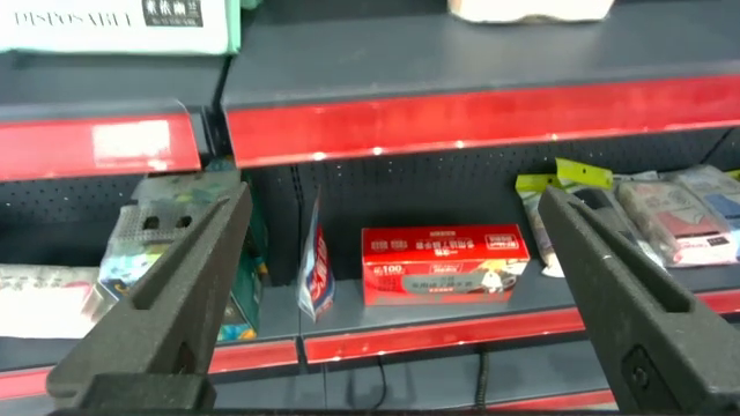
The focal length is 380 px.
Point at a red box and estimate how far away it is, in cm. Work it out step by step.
Position in the image: (446, 264)
Edges: (362, 267), (527, 262)
Span in the image = sqrt((527 - 362)**2 + (267 - 262)**2) = 165 px
Actual span ~ 23.7 cm
Distance from the camera = focal length * actual span / span in the image = 380 * 23.7 / 165 = 54.6 cm
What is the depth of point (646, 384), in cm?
8.0
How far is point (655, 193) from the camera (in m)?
0.721
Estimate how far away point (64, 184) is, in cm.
67.0
